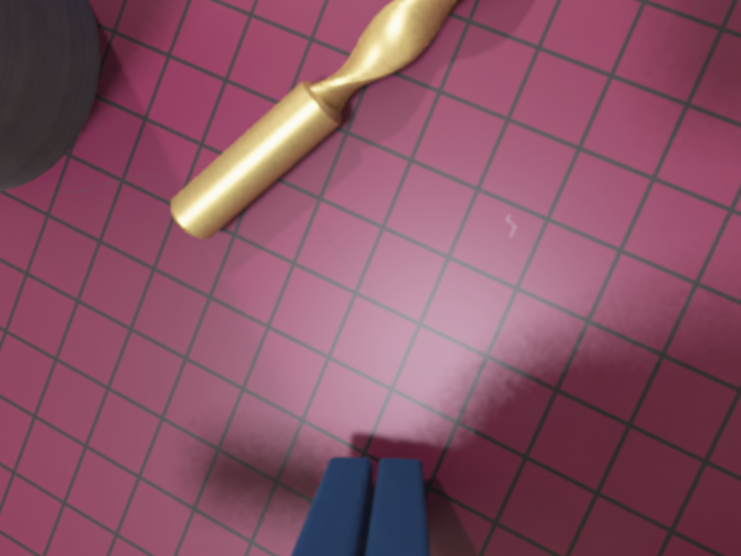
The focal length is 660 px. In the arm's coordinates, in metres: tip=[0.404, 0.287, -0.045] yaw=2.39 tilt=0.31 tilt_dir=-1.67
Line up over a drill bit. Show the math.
Drill bit: at (329, 97)
Spot straight below the gripper: (383, 488)
Offset right in the image ≈ -0.009 m
Offset up in the image ≈ 0.070 m
Image right, in the arm's axes = (cos(yaw), sin(yaw)) = (cos(2.39), sin(2.39)) = (-0.731, 0.683)
Image up, in the arm's axes = (-sin(yaw), cos(yaw)) = (-0.683, -0.731)
Move = offset right × image right + offset up × image up = -0.009 × (-0.731, 0.683) + 0.070 × (-0.683, -0.731) = (-0.041, -0.057) m
New position = tip + move = (0.404, 0.287) + (-0.041, -0.057) = (0.363, 0.230) m
Length of the move = √((-0.041)² + (-0.057)²) = 0.070 m
Lined up already (within 0.02 m)? 0.070 ≥ 0.02, so no
